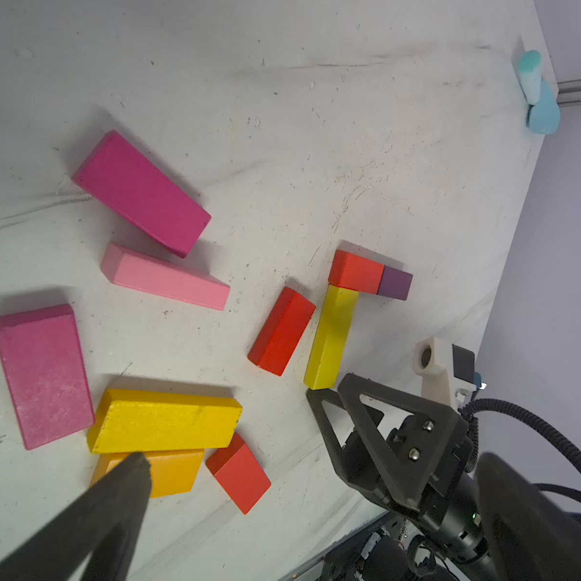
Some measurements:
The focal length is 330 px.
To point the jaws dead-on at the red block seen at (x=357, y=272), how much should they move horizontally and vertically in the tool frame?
The in-plane displacement from the gripper axis to the red block seen at (x=357, y=272) amounts to 3.8 centimeters to the right and 3.5 centimeters down.
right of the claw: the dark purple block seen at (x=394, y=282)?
yes
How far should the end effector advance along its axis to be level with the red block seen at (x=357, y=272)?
Approximately 20.7 centimeters.
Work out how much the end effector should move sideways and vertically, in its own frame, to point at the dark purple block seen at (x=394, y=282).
The gripper should go 8.2 centimeters to the right and 6.3 centimeters down.
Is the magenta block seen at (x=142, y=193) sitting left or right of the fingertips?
Left, that's it.
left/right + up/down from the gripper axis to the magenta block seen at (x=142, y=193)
The sideways and vertical offset from the gripper's axis to the magenta block seen at (x=142, y=193) is 8.6 centimeters to the left and 5.3 centimeters up.
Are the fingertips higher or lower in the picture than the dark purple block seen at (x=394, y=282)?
The fingertips are lower in the picture.
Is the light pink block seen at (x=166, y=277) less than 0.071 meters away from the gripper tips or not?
no
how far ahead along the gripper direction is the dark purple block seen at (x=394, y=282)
Roughly 24.5 centimeters ahead of the tips.
